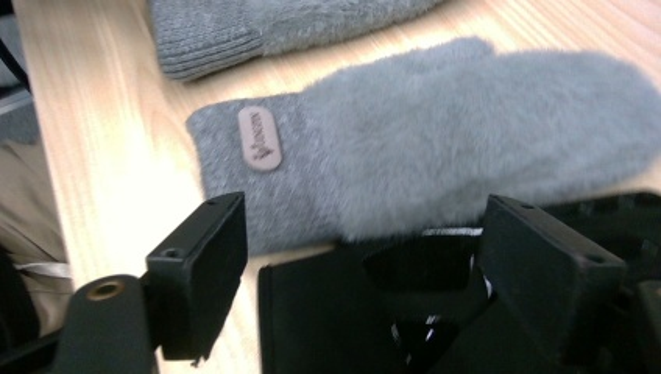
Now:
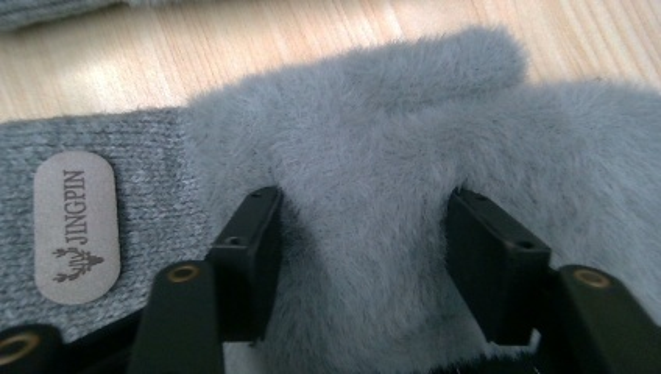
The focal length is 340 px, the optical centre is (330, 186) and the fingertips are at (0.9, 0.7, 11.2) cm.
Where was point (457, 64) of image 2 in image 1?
[453, 51]
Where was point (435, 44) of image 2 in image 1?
[439, 46]
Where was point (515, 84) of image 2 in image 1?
[490, 53]
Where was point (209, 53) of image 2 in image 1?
[304, 75]
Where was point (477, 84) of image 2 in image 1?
[468, 60]
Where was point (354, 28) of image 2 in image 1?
[385, 49]
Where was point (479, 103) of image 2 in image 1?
[473, 62]
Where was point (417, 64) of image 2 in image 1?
[430, 54]
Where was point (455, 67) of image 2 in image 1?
[453, 52]
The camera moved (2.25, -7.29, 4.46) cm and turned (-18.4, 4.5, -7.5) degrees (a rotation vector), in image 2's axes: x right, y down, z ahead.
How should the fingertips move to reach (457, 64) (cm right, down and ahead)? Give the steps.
Match in image 1: (453, 51)
Lens distortion: small
Corrected for the turn = (453, 51) rotated by (18.4, -4.5, 7.5) degrees = (472, -72)
Parallax in y = -72 − 64 = -136 px
Pixels from centre = -72 − 186 = -258 px
Depth = (focal length × move down − pixels from centre × move ahead) / parallax = (340 × (-7.29) − (-258) × 4.46) / (-136) = (-2478.6 − (-1150.68)) / (-136) = -1327.92 / (-136) = 9.8 cm
Right of the camera = (x − centre x) × depth / focal length = (457 − 330) × 9.8 / 340 = 3.7 cm
Down from the camera = (y − centre y) × depth / focal length = (64 − 186) × 9.8 / 340 = -3.5 cm
Offset = (right, down, depth) − fingertips = (3.7, -3.5, 9.8) − (0.9, 0.7, 11.2) = (2.8, -4.2, -1.4) cm
Between the fingers? no
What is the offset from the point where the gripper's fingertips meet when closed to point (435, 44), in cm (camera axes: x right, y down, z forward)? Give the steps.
Match in image 1: (439, 46)
Lens distortion: small
Corrected for the turn = (439, 46) rotated by (18.4, -4.5, 7.5) degrees = (458, -82)
Parallax in y = -82 − 44 = -126 px
Pixels from centre = -82 − 186 = -268 px
Depth = (focal length × move down − pixels from centre × move ahead) / parallax = (340 × (-7.29) − (-268) × 4.46) / (-126) = (-2478.6 − (-1195.28)) / (-126) = -1283.32 / (-126) = 10.2 cm
Right of the camera = (x − centre x) × depth / focal length = (435 − 330) × 10.2 / 340 = 3.1 cm
Down from the camera = (y − centre y) × depth / focal length = (44 − 186) × 10.2 / 340 = -4.3 cm
Offset = (right, down, depth) − fingertips = (3.1, -4.3, 10.2) − (0.9, 0.7, 11.2) = (2.2, -5.0, -1.0) cm
Between the fingers? no
